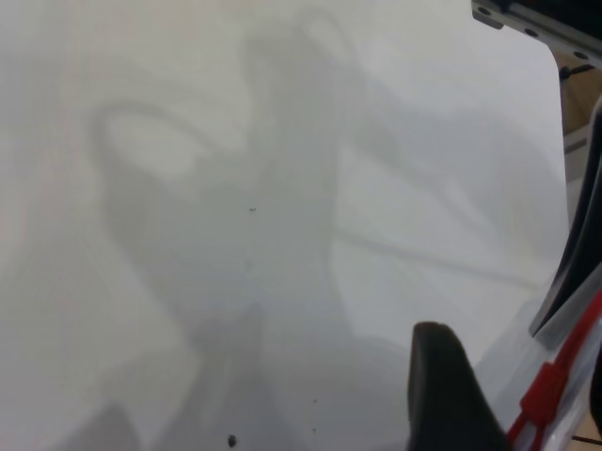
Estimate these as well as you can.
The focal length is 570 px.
Answer this for the image: the point at (481, 65) closer to the camera than the point at (349, 374)?

No

How far is the point at (179, 406) from the point at (136, 334), in centimetres? Digits only.

3.3

Calculate the distance from the point at (481, 65) to the point at (118, 139). Answer in centimetres. Digits only.

36.1

From where this photo was taken, how far away is the point at (136, 334), in centimetres? Digits only.

22.5

Estimate the real-world distance between the point at (226, 422) and the point at (324, 317). Answer in centimetres. Digits only.

7.9

How far away from the viewer does the point at (226, 422) sit, in centimetres? Digits only.

23.5

Which one is more distant from the lens: the point at (179, 406) or the point at (324, 317)?

point at (324, 317)

